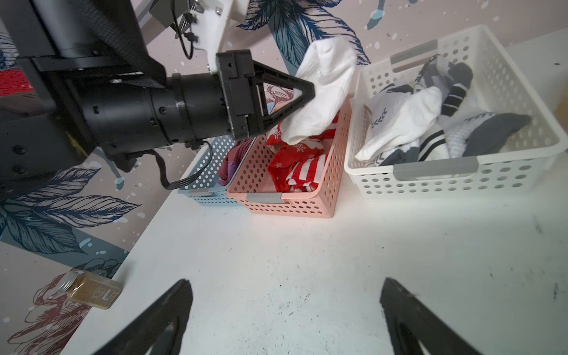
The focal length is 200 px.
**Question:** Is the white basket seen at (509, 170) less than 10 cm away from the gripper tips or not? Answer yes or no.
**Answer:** no

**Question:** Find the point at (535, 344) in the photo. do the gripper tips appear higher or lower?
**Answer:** higher

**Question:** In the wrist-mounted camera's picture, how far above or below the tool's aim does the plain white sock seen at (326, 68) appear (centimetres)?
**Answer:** 8.8 cm up

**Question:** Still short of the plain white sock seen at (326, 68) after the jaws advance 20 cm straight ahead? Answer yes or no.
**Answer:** no

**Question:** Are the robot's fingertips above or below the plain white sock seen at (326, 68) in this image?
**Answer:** below

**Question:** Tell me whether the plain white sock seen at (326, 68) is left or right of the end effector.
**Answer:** right

